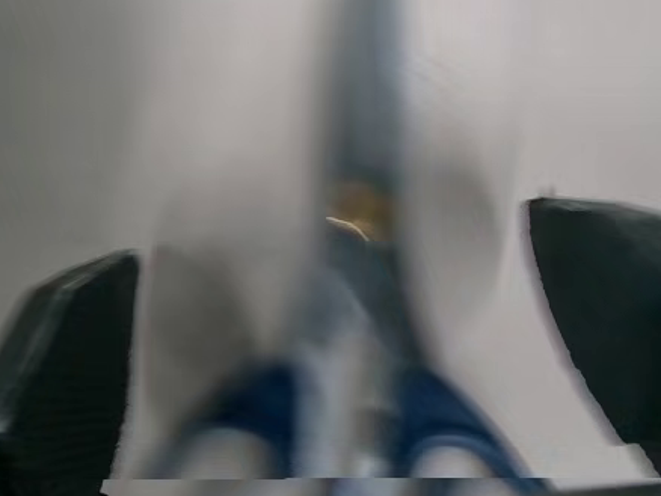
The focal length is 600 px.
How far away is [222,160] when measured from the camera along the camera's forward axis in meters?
0.115

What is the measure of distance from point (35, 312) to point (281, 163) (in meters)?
0.058

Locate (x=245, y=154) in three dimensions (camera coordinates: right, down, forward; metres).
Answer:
(-0.017, -0.018, 0.115)

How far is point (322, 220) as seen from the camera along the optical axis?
0.375 ft

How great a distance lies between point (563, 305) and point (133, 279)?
0.064m

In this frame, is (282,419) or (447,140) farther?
(447,140)

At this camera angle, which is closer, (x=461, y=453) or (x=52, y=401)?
(x=52, y=401)

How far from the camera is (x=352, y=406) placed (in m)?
0.093

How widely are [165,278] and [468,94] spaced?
7.1 cm

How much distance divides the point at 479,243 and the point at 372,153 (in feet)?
0.088

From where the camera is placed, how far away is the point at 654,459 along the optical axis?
0.242 feet

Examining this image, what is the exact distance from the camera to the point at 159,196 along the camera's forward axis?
0.365 feet

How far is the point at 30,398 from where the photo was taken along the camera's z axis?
0.205 ft

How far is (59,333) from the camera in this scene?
0.069 m

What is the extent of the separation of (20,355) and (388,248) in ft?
0.225

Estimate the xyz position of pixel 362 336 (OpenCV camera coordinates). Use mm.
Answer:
(5, 14, 96)

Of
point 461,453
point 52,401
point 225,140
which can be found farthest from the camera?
point 225,140

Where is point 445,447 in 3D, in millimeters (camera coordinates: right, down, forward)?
(16, 29, 90)

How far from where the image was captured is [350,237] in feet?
0.374

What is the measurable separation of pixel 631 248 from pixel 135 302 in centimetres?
6.8

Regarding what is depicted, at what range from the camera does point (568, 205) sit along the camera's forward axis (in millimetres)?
90

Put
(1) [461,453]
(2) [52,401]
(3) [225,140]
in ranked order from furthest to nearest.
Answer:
1. (3) [225,140]
2. (1) [461,453]
3. (2) [52,401]

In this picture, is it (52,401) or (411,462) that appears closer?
(52,401)
